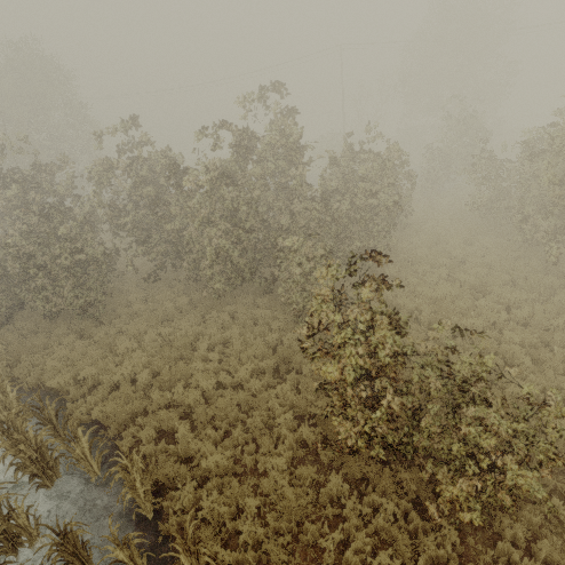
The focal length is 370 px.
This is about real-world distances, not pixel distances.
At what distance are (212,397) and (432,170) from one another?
2150cm

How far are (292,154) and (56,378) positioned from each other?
36.2 ft

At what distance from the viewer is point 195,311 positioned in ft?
46.5

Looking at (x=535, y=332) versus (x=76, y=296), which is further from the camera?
(x=76, y=296)

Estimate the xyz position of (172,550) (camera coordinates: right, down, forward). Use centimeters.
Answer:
(-202, 489, 686)

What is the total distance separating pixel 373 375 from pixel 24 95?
33.5 meters

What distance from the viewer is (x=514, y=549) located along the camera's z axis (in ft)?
19.8

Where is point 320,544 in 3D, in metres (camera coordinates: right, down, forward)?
(0.65, 4.47, 6.43)

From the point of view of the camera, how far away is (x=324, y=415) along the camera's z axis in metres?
7.97

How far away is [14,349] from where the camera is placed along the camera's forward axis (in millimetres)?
12935

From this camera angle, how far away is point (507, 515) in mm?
6270

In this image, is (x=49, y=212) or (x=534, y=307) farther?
(x=49, y=212)

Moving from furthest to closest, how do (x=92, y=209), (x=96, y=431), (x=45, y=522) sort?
(x=92, y=209)
(x=96, y=431)
(x=45, y=522)

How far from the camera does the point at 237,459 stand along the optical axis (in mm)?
8424

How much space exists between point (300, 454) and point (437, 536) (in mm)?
2950

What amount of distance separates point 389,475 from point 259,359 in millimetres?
5073

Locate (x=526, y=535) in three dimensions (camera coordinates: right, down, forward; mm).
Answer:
(4013, 4158, 6230)

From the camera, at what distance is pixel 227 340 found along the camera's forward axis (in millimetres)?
12621

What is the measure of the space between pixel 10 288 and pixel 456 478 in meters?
16.3

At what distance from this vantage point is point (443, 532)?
614cm

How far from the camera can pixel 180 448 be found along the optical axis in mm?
8481

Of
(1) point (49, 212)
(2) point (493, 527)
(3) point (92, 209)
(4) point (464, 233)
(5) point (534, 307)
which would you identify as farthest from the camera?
(4) point (464, 233)

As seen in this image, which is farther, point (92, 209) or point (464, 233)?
point (464, 233)
